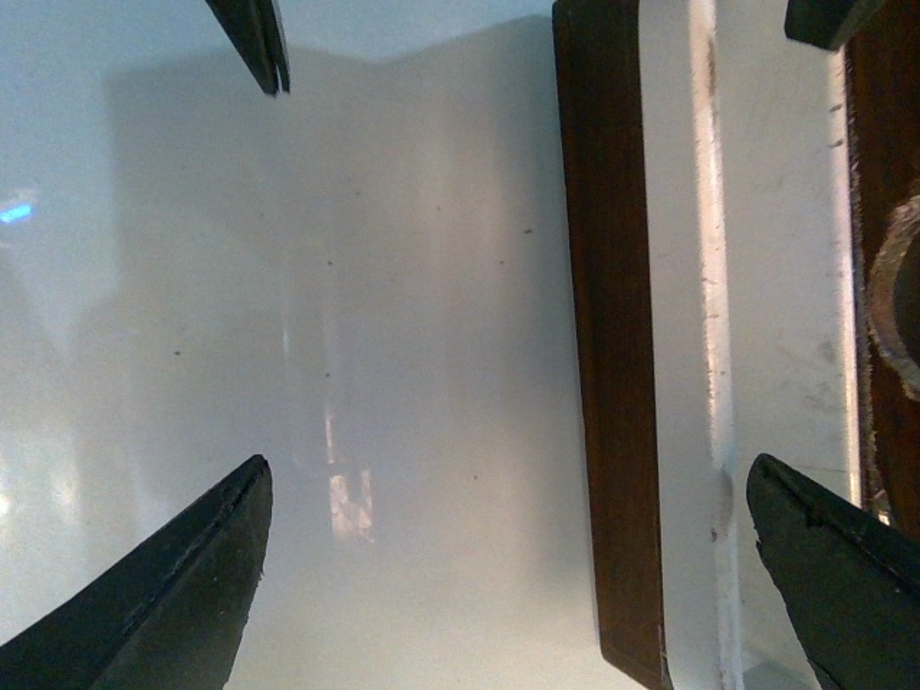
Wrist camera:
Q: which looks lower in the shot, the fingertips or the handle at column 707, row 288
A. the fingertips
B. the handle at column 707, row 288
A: A. the fingertips
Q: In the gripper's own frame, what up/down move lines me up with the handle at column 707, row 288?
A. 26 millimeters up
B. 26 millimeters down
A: A. 26 millimeters up
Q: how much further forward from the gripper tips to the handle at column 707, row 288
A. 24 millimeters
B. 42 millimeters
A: A. 24 millimeters
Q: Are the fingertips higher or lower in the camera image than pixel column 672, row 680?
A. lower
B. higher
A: B. higher
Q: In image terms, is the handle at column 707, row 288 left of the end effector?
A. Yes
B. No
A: B. No
